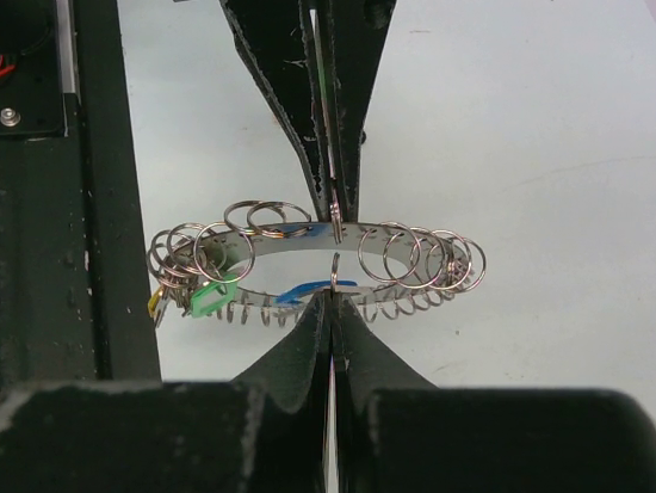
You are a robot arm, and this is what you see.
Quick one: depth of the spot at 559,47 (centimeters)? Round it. 57 centimeters, roughly.
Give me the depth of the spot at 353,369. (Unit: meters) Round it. Looks like 0.09 meters.
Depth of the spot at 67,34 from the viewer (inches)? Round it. It's roughly 16 inches from the lens.
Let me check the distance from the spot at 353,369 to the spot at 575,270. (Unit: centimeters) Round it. Somewhere around 45 centimeters.
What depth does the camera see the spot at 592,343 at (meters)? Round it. Somewhere near 0.43 meters.
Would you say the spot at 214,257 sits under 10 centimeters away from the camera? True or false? False
